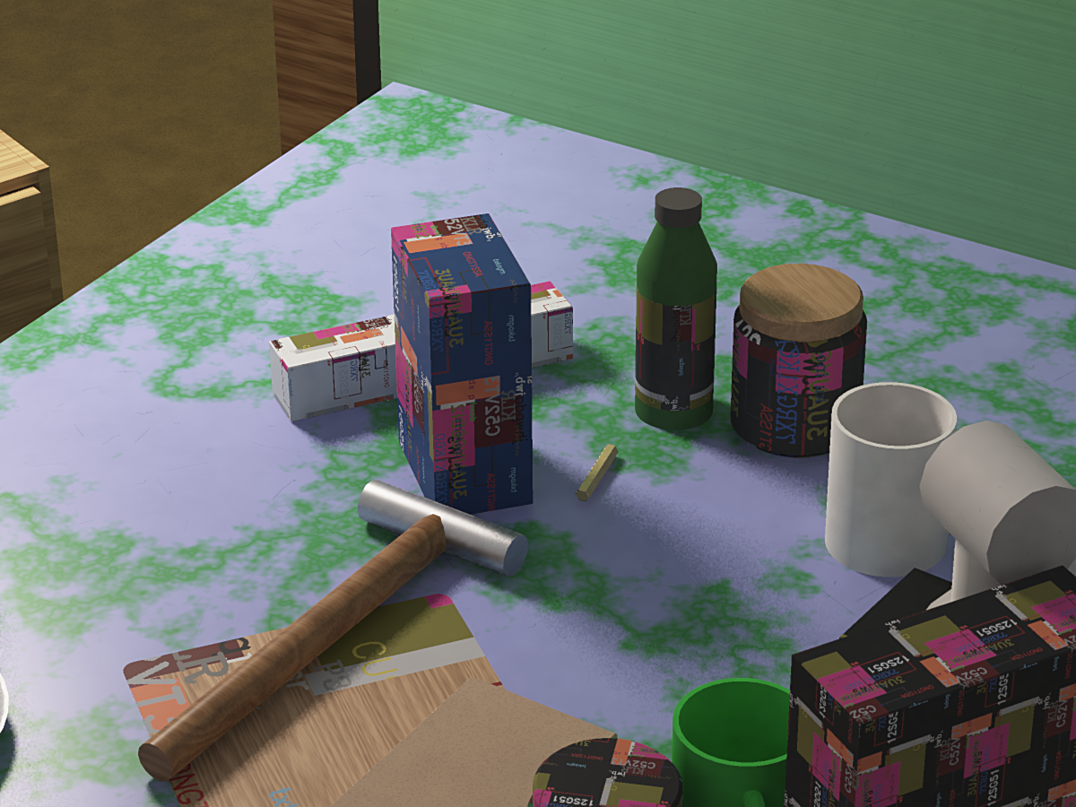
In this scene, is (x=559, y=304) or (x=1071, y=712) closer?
(x=1071, y=712)

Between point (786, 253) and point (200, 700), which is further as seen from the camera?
point (786, 253)

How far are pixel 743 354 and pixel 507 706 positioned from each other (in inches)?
14.27

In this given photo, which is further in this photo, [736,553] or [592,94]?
[592,94]

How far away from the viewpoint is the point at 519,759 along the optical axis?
1.572 m

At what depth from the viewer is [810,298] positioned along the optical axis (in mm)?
1870

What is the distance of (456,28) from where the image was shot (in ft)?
7.581

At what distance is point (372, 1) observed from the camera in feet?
9.097

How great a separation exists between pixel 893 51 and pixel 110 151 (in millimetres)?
2159

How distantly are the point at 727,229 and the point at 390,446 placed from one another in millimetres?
375

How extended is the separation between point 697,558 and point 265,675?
0.292 meters

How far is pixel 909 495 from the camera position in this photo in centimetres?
175.6

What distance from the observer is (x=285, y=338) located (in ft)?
6.394

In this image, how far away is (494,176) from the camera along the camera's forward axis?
7.326ft

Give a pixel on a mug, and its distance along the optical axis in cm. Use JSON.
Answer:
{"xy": [884, 478], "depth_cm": 175.0}

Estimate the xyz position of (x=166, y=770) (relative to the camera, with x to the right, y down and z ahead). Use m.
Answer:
(-0.205, 0.202, 1.618)

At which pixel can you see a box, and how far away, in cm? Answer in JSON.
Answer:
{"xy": [464, 363], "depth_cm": 178.6}

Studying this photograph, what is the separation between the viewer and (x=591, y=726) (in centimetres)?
159.6

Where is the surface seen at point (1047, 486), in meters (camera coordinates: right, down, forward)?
(0.241, 0.039, 1.390)
